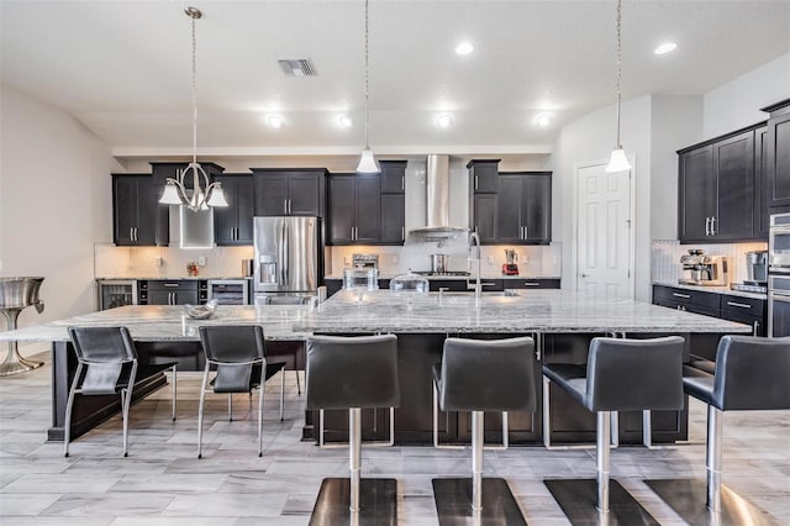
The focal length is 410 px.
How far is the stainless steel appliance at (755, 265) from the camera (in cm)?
378.4
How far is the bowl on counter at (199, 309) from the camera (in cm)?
313.0
